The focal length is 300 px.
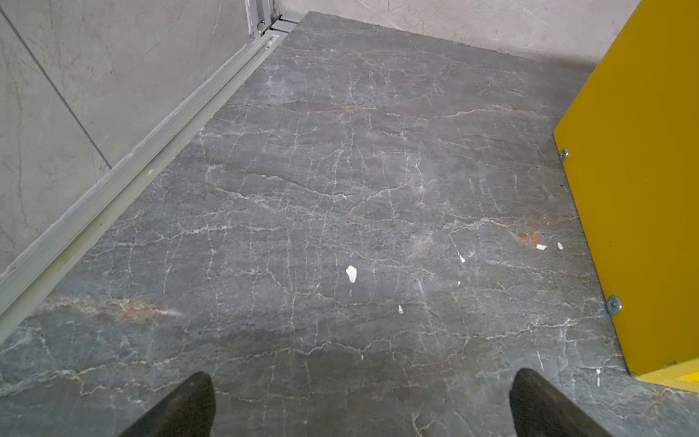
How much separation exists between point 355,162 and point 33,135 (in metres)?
0.225

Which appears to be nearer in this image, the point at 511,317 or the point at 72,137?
the point at 511,317

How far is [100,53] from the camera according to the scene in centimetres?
25.2

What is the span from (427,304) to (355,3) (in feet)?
1.272

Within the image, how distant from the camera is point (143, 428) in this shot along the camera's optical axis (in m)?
0.072

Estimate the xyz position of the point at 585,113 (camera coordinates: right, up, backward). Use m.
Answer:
(0.189, 0.078, -0.235)

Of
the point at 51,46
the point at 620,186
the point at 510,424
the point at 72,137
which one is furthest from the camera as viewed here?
the point at 72,137

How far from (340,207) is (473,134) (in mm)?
144

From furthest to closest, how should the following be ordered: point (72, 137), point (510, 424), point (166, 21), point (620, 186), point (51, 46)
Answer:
1. point (166, 21)
2. point (72, 137)
3. point (51, 46)
4. point (620, 186)
5. point (510, 424)

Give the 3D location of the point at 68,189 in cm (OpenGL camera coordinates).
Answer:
(-22.3, 2.2, -25.4)

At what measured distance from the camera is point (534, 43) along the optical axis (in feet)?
1.224

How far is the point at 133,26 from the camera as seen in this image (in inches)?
10.76

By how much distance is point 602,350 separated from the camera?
161 mm

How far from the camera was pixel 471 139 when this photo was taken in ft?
0.863

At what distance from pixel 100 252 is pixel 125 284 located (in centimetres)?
2.9

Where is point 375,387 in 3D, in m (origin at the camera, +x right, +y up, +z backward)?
(0.013, -0.077, -0.147)

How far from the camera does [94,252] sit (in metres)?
0.182

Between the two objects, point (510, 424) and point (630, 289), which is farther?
point (630, 289)

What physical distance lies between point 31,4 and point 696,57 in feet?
1.280

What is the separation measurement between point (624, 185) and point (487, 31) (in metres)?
0.283

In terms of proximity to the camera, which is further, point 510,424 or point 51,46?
point 51,46

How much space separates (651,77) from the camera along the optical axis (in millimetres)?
176

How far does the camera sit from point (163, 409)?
0.257 feet
